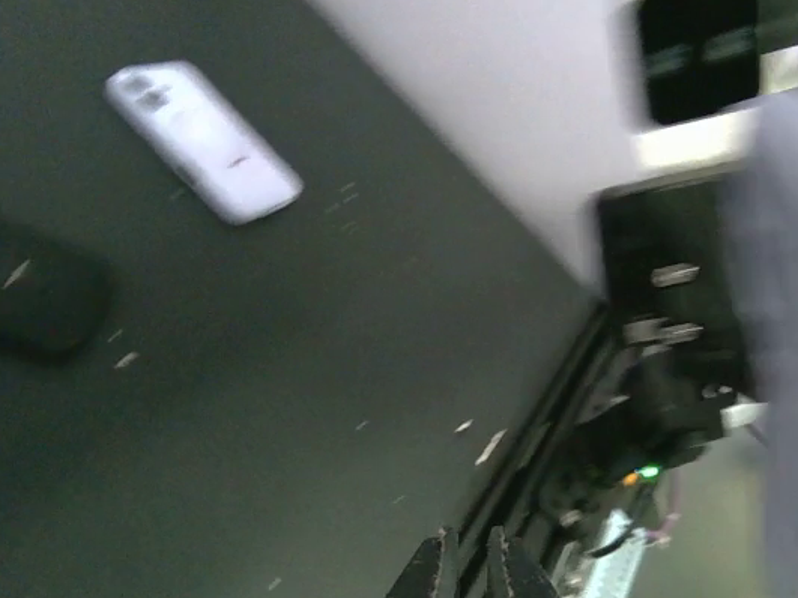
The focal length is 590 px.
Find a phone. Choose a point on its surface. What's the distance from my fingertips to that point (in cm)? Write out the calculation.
Where the fingertips would meet: pixel (473, 568), depth ~ 9.6 cm
Phone: pixel (169, 99), depth ~ 46.5 cm
Ahead = object depth - fingertip depth = 46.5 - 9.6 = 36.9 cm
Right of the fingertips ~ -23.9 cm
Down from the fingertips ~ -24.4 cm
Distance = sqrt(ahead**2 + right**2 + down**2) = sqrt(36.9**2 + (-23.9)**2 + (-24.4)**2) = 50.3 cm
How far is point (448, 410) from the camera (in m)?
0.49
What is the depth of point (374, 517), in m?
0.40
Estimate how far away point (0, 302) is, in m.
0.32
